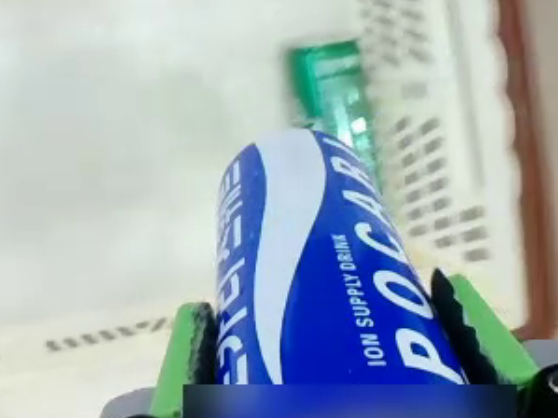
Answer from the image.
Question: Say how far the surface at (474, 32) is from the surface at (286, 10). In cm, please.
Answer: I get 18.2 centimeters.

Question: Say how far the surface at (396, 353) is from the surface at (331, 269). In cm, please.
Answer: I get 2.7 centimeters.

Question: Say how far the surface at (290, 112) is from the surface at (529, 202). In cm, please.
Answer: I get 20.9 centimeters.

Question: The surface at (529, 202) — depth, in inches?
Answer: It's roughly 11.7 inches from the lens.

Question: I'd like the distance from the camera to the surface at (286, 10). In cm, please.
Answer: That's 45.5 centimeters.

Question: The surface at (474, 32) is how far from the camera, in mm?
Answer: 305 millimeters from the camera.

